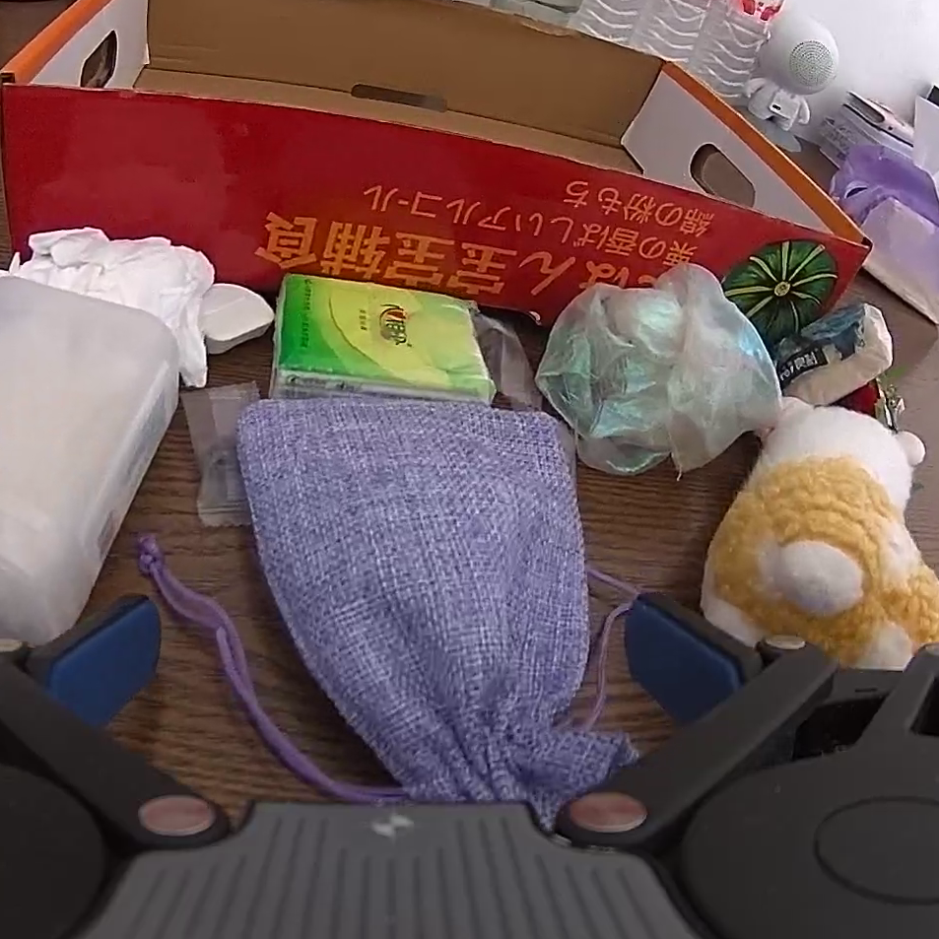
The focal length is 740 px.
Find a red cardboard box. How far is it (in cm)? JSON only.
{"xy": [301, 203], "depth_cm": 22.5}
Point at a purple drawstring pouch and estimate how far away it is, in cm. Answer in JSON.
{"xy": [419, 548], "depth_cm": 16.0}
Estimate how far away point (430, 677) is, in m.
0.142
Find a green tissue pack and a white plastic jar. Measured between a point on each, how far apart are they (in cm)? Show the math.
Green tissue pack: pixel (379, 341), depth ≈ 22.6 cm
White plastic jar: pixel (5, 439), depth ≈ 14.4 cm
Offset across the image ≈ 8.5 cm
Depth offset = 22.6 - 14.4 = 8.2 cm
Distance = √(offset across the image² + depth offset²) = √(8.5² + 8.2²) = 11.8 cm
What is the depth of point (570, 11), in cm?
53.5
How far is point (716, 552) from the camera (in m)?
0.191
